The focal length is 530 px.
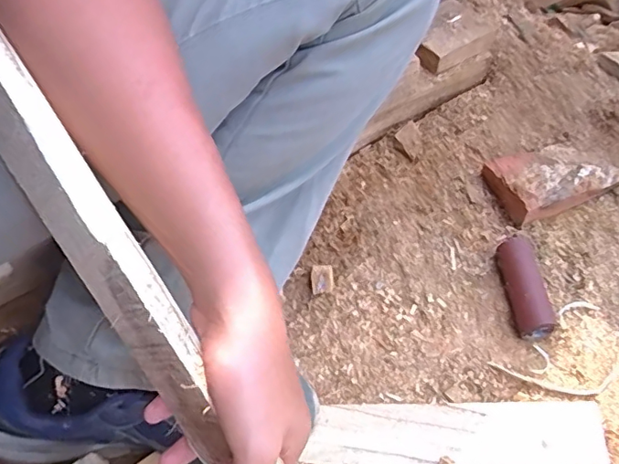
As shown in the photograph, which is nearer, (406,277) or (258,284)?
(258,284)

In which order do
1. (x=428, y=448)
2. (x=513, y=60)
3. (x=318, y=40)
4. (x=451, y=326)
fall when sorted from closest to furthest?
(x=318, y=40) < (x=428, y=448) < (x=451, y=326) < (x=513, y=60)

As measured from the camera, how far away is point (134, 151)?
0.898 feet

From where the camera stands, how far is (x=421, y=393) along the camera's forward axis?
0.511 metres

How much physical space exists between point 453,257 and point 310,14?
36.8cm

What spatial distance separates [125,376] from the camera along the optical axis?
0.409 m

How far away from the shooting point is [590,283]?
0.567 m

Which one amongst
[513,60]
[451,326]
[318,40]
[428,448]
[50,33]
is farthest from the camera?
[513,60]

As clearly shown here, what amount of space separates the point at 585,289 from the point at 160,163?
488 mm

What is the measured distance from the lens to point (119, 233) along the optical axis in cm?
27.7

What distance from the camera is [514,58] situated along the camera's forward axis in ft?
2.447

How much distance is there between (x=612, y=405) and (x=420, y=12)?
42.1 centimetres

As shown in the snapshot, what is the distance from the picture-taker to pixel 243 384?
0.268 meters

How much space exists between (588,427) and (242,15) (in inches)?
16.93

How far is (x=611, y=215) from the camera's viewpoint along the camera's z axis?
62.0 cm

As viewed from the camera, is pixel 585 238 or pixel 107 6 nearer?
pixel 107 6

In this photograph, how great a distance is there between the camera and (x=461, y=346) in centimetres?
53.8

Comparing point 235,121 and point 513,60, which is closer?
point 235,121

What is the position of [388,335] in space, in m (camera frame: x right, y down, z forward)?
(0.082, 0.108, 0.546)

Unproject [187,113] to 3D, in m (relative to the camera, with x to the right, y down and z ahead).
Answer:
(-0.063, -0.061, 0.278)

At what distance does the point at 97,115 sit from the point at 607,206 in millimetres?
593

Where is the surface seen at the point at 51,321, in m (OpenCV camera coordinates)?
(-0.195, 0.068, 0.413)

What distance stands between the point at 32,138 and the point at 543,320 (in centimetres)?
47.0
